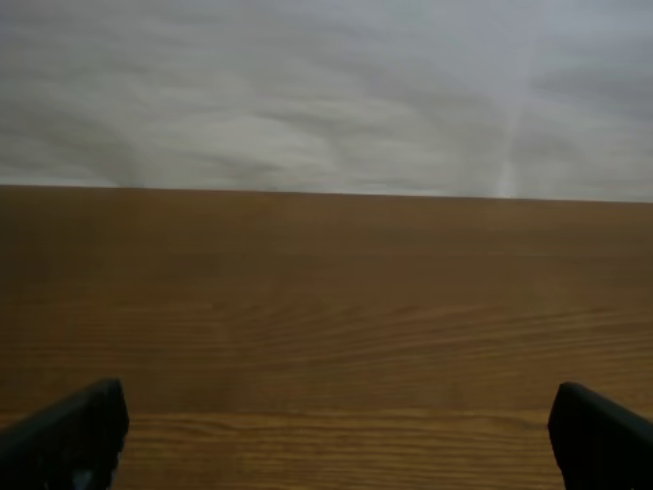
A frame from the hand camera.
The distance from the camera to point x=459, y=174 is 64 centimetres.
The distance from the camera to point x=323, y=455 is 28 centimetres.
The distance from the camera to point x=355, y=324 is 39 centimetres.
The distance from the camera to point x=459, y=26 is 54 centimetres.
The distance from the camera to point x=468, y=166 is 63 centimetres.
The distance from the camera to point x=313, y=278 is 45 centimetres.
